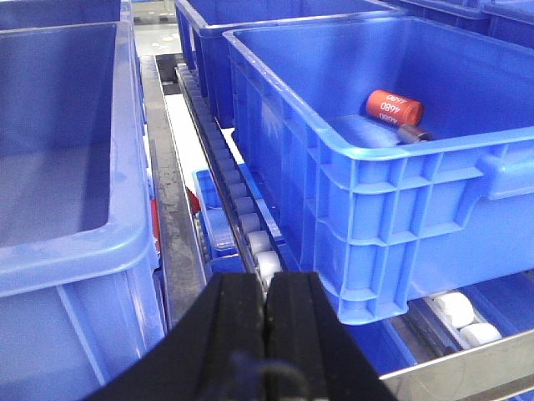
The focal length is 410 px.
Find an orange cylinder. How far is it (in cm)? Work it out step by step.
Location: (391, 106)
Edge pixels: (367, 101), (420, 118)
Size in pixels = √((420 − 367)² + (118 − 101)²) = 56 px
Physical size ≈ 9.0 cm
Distance = focal length × physical size / size in pixels = 410 × 9.0 / 56 = 65.9 cm
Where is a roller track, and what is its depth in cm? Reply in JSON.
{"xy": [250, 225], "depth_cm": 47.2}
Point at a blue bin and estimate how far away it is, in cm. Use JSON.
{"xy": [400, 200], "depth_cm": 29.0}
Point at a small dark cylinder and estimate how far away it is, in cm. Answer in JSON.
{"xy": [415, 133], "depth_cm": 62.9}
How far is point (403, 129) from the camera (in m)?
0.64
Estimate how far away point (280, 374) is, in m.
0.08
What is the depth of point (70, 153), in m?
0.57
